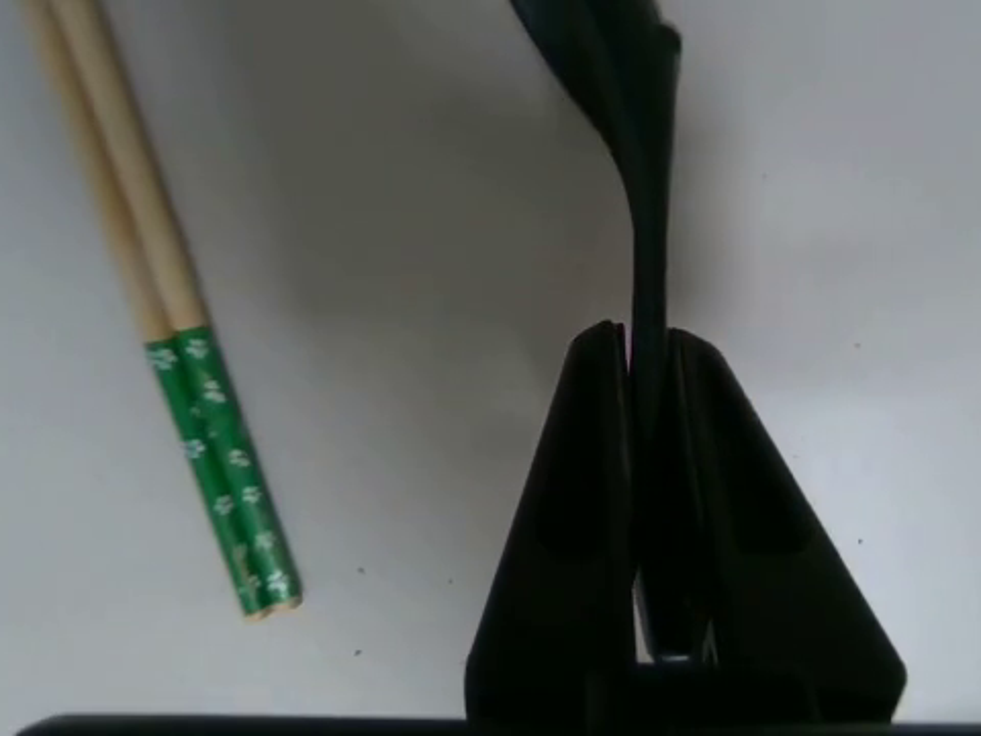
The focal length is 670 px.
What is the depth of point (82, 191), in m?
0.151
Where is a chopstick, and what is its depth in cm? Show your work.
Position in the image: (139, 227)
Edges: (133, 312), (196, 290)
Apparent size = sqrt((196 - 133)^2 + (312 - 290)^2) = 67 px
Physical size ≈ 1.5 cm
Depth = focal length * physical size / apparent size = 670 * 1.5 / 67 = 15.0 cm
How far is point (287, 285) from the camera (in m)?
0.159
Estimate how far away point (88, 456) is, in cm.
16.4
